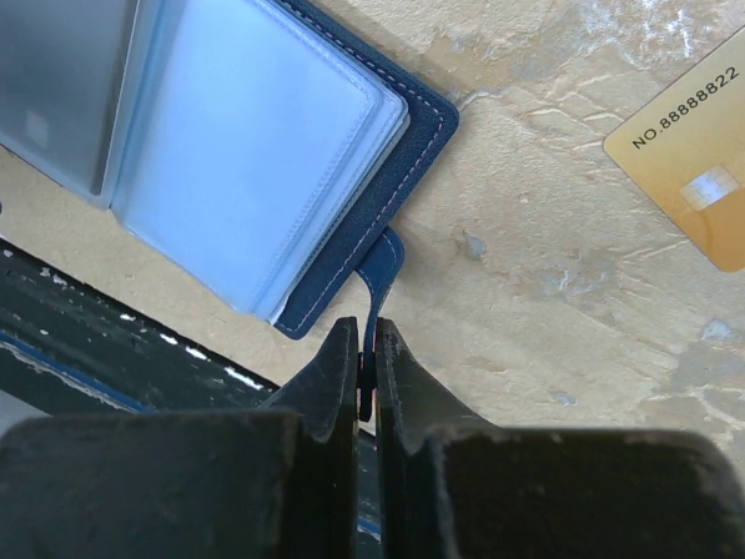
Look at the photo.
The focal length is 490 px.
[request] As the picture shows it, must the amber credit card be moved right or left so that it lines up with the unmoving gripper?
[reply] left
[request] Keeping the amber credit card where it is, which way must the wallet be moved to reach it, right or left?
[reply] right
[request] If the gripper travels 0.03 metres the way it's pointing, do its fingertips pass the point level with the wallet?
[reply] no
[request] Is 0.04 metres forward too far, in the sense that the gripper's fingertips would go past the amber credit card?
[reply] yes
